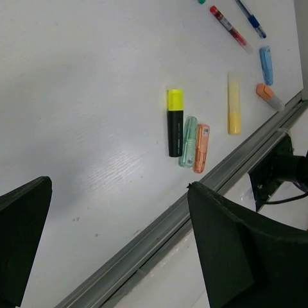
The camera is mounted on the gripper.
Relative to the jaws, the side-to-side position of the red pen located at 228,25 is 0.18 m right.
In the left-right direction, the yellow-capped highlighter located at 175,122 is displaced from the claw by 0.08 m right.
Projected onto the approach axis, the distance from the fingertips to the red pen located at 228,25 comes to 0.39 m.
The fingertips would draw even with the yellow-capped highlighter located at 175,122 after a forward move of 0.21 m.
